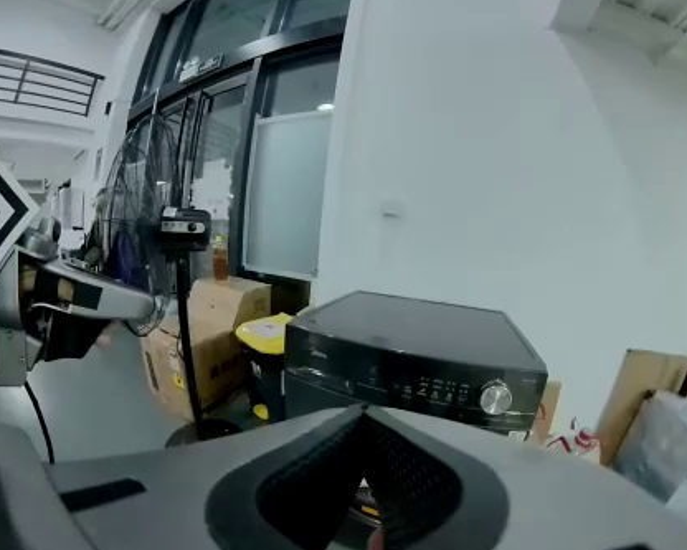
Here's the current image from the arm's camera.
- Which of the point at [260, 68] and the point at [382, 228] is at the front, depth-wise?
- the point at [382, 228]
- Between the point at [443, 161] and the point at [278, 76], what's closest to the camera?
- the point at [443, 161]
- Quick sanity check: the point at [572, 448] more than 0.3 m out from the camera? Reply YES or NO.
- YES
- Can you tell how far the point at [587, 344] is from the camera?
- 0.85 m
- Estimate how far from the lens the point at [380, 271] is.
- 1.25 m
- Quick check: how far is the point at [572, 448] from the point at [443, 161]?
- 1.39 m
